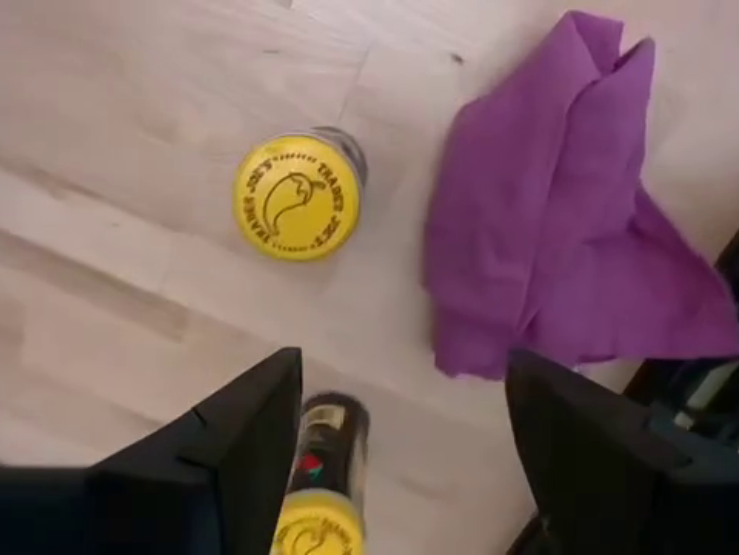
Between the point at x=110, y=216 and the point at x=305, y=511, the one that lies farther from the camera is the point at x=110, y=216.
Seen from the camera, the point at x=678, y=324 lies at a depth of ten inches.
The point at x=170, y=191 is at a depth of twelve inches.
The vector from the point at x=678, y=324 to the point at x=373, y=218 has a length of seven inches.
Looking through the camera, the point at x=519, y=37 is about ten inches away.
Seen from the camera, the point at x=373, y=218 lies at a depth of twelve inches.
The camera is separated from the point at x=86, y=218 by twelve inches.
